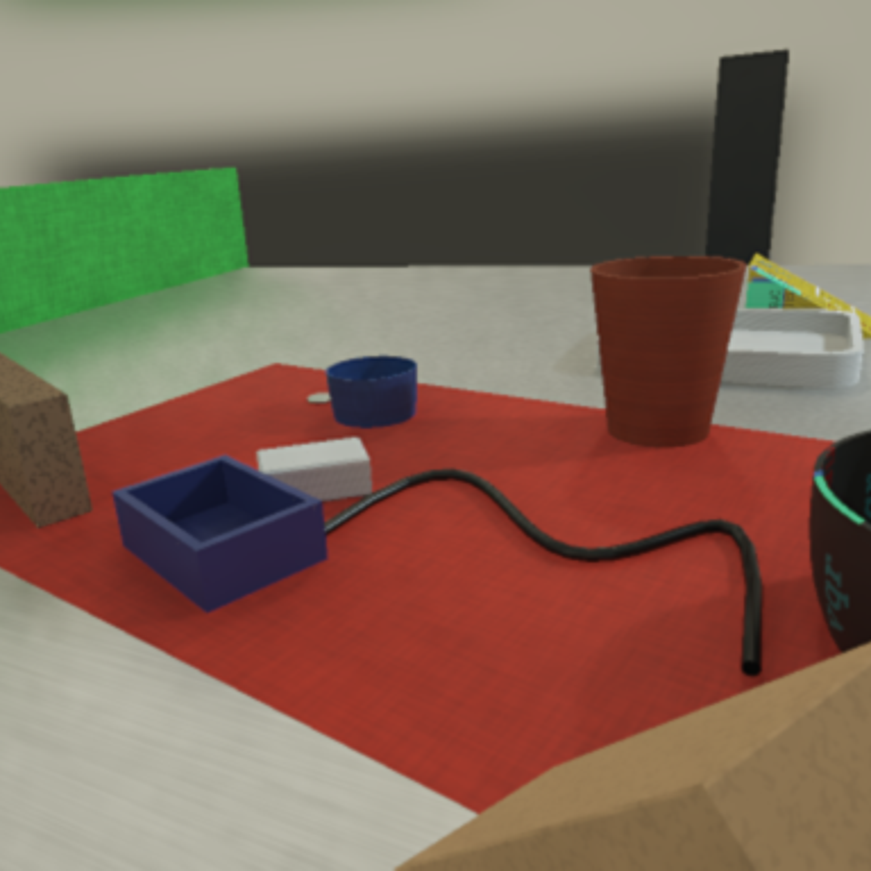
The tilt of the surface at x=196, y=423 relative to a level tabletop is 0°.
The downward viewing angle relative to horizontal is 20°.
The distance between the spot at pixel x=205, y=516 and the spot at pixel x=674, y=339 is 23.3 cm.
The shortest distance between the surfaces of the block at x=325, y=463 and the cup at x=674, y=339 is 13.2 cm.
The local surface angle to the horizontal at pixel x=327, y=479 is 90°.
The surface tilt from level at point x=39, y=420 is 90°.
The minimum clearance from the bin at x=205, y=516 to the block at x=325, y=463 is 0.6 cm.
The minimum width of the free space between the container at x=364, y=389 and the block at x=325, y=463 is 6.5 cm.
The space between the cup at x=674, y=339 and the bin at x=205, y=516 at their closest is 17.7 cm.
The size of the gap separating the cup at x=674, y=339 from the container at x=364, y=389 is 10.5 cm.
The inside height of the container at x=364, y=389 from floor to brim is 2.2 cm.
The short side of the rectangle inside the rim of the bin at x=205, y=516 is 4.6 cm.
